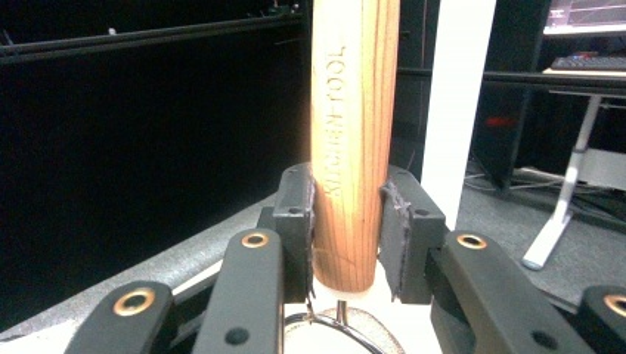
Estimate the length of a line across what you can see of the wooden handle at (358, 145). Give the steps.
Real size ≈ 2.3 cm
Endpoints: (312, 144), (389, 146)
Apparent size = √((389 - 312)² + (146 - 144)²) = 77 px
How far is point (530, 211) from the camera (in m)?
1.523
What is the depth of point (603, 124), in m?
1.300
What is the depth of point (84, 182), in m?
1.060
